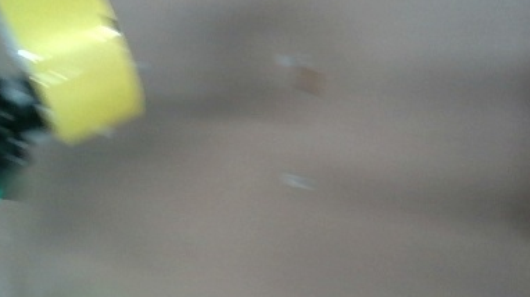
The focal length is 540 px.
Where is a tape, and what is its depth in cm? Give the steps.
Position in the image: (56, 11)
Opposite edges: (19, 55), (111, 10)
Apparent size = √((111 - 19)² + (55 - 10)²) = 102 px
Real size ≈ 5.7 cm
Depth = focal length × real size / apparent size = 540 × 5.7 / 102 = 30.2 cm
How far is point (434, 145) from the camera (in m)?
0.506
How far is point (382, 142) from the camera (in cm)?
53.1
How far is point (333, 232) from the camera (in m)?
0.597
